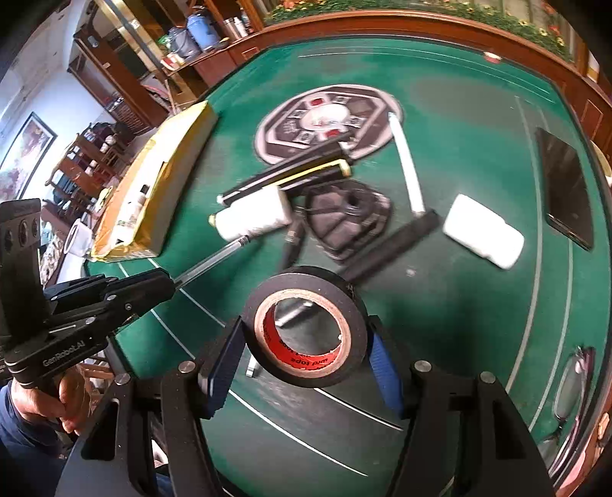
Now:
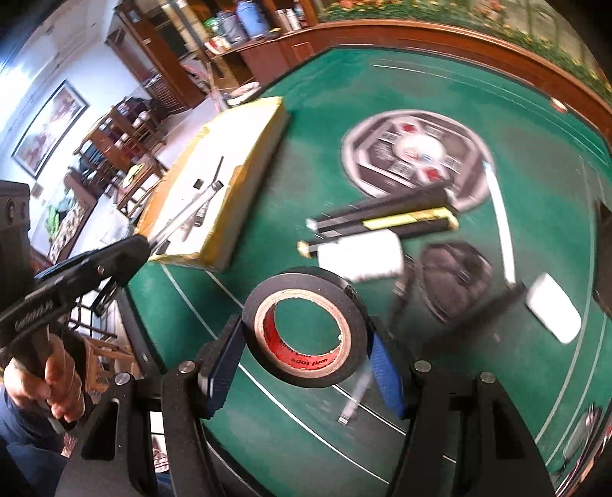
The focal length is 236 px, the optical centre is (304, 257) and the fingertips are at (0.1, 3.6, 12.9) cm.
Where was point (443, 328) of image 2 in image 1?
[337, 267]
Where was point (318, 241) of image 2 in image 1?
[220, 211]
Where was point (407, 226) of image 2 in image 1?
[300, 181]
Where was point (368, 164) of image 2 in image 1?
[275, 140]
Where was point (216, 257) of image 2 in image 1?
[150, 242]
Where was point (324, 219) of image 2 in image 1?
[230, 192]
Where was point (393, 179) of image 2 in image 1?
[294, 146]
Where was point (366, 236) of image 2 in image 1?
[251, 195]
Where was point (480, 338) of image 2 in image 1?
[387, 274]
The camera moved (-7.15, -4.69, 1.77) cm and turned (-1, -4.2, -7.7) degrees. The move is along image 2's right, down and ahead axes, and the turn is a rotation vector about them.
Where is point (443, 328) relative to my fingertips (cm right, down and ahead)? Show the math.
Match in image 1: (337, 267)
Lens distortion: too large to triangulate
Depth ≈ 15.8 cm
Right of the camera ≈ 11.0 cm
Down from the camera ≈ 5.7 cm
From the fingertips = (right, down, depth) - fingertips = (11.0, 5.7, 15.8) - (0.1, 3.6, 12.9) = (10.9, 2.1, 2.9) cm
Between the fingers? no
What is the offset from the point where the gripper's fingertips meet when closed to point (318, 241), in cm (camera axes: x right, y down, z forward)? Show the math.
Match in image 1: (220, 211)
Lens distortion: small
Without the rotation = (220, 211) rotated by (1, 4.2, 7.7) degrees = (246, 198)
Disparity in x = 246 - 318 = -72 px
Pixels from centre = 246 - 304 = -58 px
Depth = (focal length · move right - pixels from centre · move ahead) / disparity = (236 · (-7.15) - (-58) · 1.77) / (-72) = (-1687.4 - (-102.66)) / (-72) = -1584.74 / (-72) = 22.0 cm
Right of the camera = (x - centre x) · depth / focal length = (318 - 304) · 22.0 / 236 = 1.3 cm
Down from the camera = (y - centre y) · depth / focal length = (241 - 257) · 22.0 / 236 = -1.5 cm
From the fingertips = (right, down, depth) - fingertips = (1.3, -1.5, 22.0) - (0.1, 3.6, 12.9) = (1.2, -5.1, 9.1) cm
Between the fingers? no
